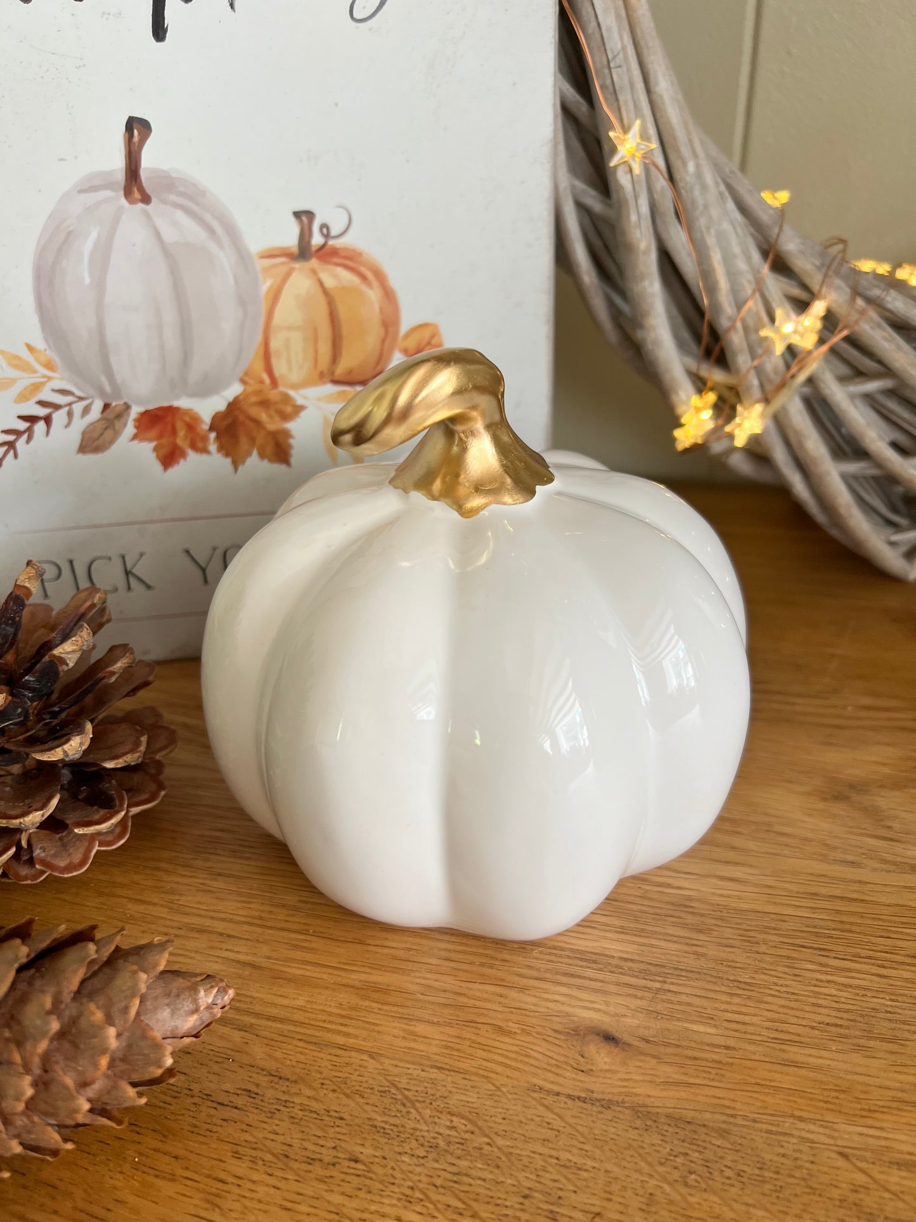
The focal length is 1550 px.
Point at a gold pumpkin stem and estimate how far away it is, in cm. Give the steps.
Pixel: (451, 427)
Endpoints: (363, 390), (549, 483)
Apparent size = sqrt((549 - 363)**2 + (483 - 390)**2) = 208 px
Real size ~ 4.6 cm
Depth = focal length * real size / apparent size = 1550 * 4.6 / 208 = 34.3 cm
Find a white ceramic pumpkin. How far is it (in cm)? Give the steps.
Pixel: (477, 668)
Endpoints: (320, 477), (643, 868)
Apparent size = sqrt((643 - 320)**2 + (868 - 477)**2) = 507 px
Real size ~ 11.0 cm
Depth = focal length * real size / apparent size = 1550 * 11.0 / 507 = 33.6 cm
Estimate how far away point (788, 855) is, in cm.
37.6
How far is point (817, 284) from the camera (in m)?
0.43
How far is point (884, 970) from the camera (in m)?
0.34
